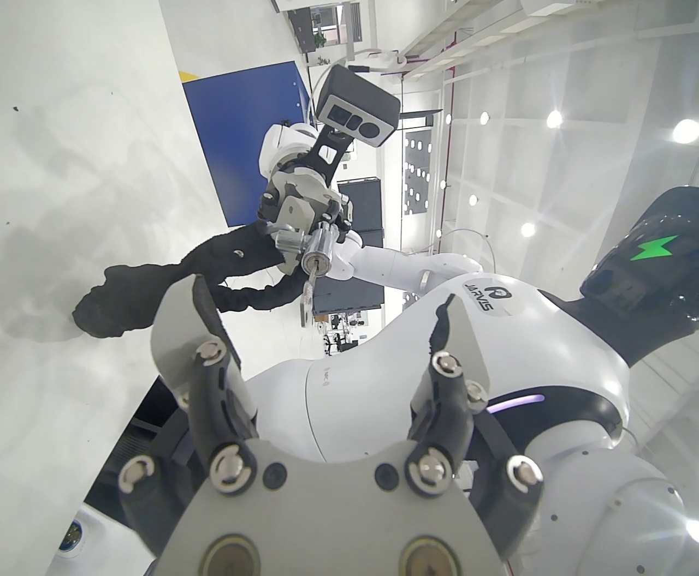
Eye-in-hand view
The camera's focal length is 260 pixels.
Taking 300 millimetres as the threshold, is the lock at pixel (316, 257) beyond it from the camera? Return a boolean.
false
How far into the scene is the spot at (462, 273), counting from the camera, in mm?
515
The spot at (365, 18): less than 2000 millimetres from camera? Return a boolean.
false
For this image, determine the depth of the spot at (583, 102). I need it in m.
3.273
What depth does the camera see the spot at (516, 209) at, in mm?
4684
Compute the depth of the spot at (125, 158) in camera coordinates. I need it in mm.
334
